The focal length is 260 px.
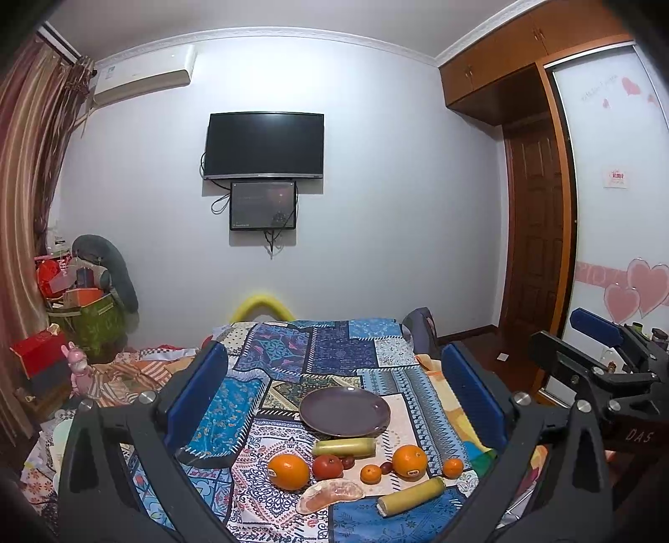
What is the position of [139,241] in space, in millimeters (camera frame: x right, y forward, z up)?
(-1269, 1305, 178)

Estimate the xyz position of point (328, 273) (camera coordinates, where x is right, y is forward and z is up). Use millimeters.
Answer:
(-41, 1670, -30)

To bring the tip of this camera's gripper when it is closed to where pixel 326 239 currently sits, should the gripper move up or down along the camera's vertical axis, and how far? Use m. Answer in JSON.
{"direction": "up", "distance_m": 0.221}

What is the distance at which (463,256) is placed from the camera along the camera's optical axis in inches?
76.76

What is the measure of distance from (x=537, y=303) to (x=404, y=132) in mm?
1754

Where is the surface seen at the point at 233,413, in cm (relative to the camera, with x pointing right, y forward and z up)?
(-21.7, 45.5, -30.8)

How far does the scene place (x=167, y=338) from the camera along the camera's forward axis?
1438 millimetres

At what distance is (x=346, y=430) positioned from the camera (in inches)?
16.94

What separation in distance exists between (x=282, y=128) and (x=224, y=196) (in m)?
0.552

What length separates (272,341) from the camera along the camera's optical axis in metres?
0.780

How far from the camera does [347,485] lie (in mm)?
291

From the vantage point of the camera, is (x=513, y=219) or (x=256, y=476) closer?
(x=256, y=476)

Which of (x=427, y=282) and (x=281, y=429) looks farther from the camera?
(x=427, y=282)

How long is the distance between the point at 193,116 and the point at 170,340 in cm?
151.1

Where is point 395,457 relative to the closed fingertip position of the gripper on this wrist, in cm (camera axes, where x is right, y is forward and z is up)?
(10.0, 20.3, -27.8)

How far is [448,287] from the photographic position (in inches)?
76.67

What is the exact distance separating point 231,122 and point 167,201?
636 mm

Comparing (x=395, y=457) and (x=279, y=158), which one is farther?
(x=279, y=158)

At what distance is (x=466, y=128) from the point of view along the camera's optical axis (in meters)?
1.799

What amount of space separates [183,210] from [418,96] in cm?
192.6

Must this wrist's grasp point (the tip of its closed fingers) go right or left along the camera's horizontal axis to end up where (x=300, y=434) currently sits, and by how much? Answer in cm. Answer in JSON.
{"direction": "left", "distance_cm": 6.7}

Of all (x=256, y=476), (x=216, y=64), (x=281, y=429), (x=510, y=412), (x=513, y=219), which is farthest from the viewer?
(x=513, y=219)

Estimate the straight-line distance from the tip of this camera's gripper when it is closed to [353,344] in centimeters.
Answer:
73.3

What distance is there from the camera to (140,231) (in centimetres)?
130.0

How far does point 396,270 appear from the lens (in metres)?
1.790

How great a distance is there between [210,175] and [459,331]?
89.93 inches

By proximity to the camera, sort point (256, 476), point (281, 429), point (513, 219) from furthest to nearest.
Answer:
point (513, 219), point (281, 429), point (256, 476)
